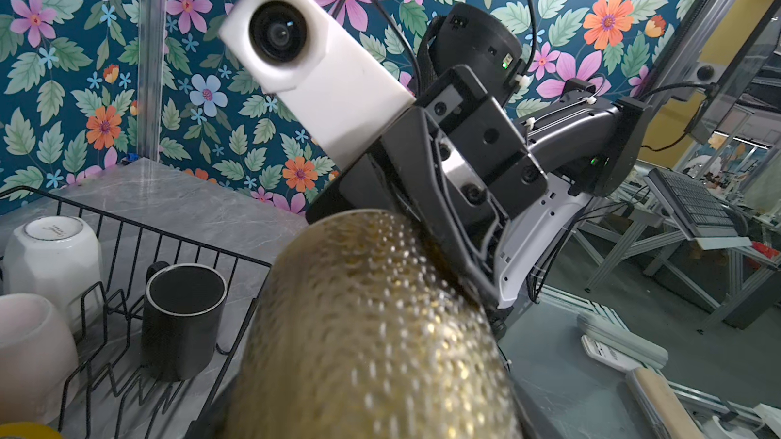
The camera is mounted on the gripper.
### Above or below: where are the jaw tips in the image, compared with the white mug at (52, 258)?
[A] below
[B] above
[A]

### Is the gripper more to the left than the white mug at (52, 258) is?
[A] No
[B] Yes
[A]

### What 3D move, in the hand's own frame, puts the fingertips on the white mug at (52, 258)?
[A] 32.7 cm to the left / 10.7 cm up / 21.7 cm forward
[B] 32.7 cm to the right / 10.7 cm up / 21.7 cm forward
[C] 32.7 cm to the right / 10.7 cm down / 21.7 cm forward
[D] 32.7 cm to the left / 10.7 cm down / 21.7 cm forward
[D]

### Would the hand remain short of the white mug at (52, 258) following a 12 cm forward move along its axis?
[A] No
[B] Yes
[B]

